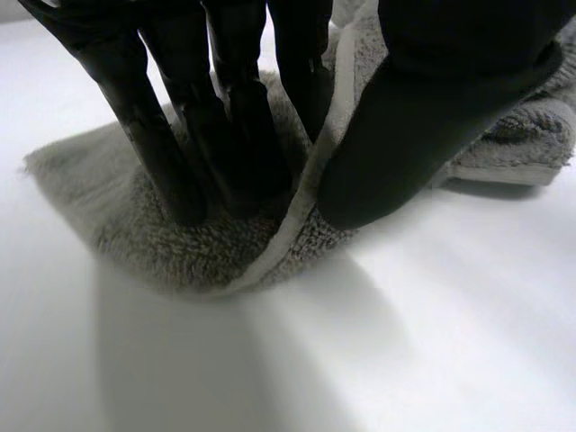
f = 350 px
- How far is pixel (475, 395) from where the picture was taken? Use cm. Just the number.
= 15.7
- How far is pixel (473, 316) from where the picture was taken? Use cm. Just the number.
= 18.1
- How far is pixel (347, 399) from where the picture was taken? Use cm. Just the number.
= 15.6
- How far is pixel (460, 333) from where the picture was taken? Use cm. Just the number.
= 17.6
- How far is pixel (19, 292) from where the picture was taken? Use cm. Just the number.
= 19.2
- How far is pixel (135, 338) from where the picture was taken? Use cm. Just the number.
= 17.5
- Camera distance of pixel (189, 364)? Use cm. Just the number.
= 16.7
